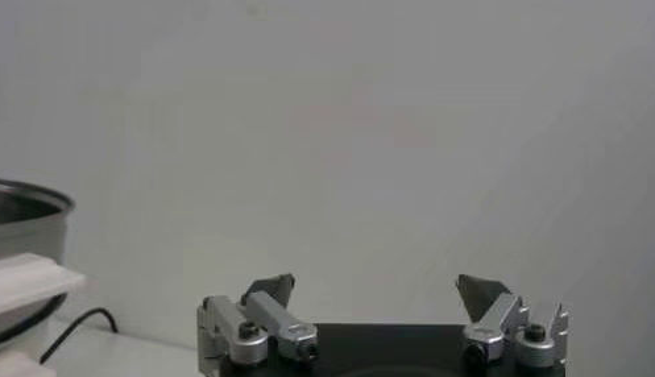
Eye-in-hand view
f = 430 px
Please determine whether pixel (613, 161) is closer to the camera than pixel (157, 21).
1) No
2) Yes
2) Yes
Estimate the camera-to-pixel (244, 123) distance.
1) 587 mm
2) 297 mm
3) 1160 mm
1) 587 mm
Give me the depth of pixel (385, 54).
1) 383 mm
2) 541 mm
2) 541 mm
